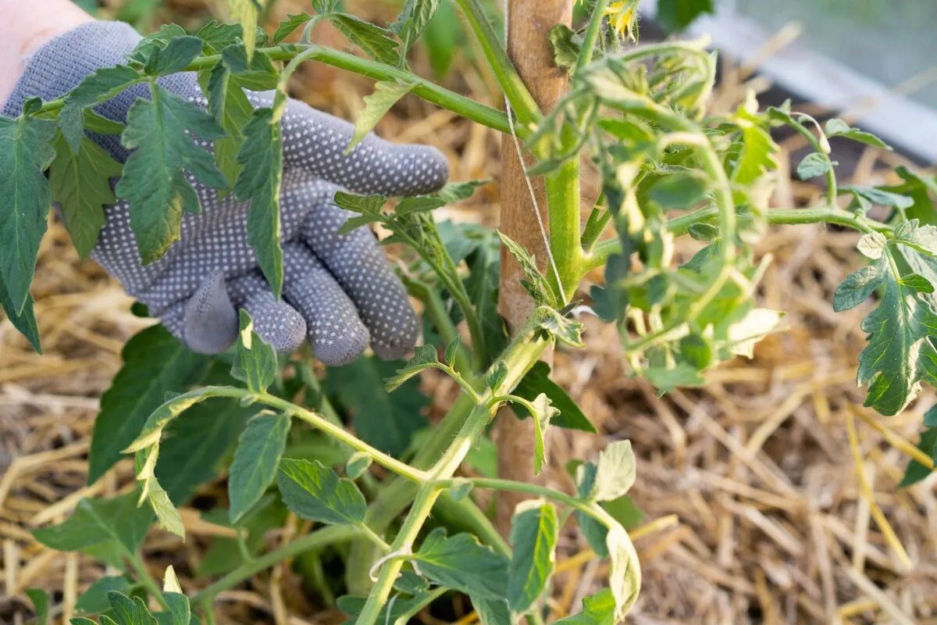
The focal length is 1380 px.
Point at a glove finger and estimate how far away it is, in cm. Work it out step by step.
Location: (364, 162)
Opposite edges: (283, 132), (444, 183)
Size in pixels = sqrt((444 - 283)^2 + (183 - 132)^2) = 169 px
Actual size ≈ 7.9 cm
Depth = focal length * actual size / size in pixels = 1380 * 7.9 / 169 = 64.5 cm
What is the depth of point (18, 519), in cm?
83.4
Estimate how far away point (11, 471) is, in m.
0.85
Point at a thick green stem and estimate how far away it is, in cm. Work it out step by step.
Location: (278, 557)
Opposite edges: (192, 598), (355, 526)
Size in pixels = sqrt((355 - 192)^2 + (598 - 526)^2) = 178 px
Actual size ≈ 8.3 cm
Depth = focal length * actual size / size in pixels = 1380 * 8.3 / 178 = 64.3 cm
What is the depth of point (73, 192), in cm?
58.0
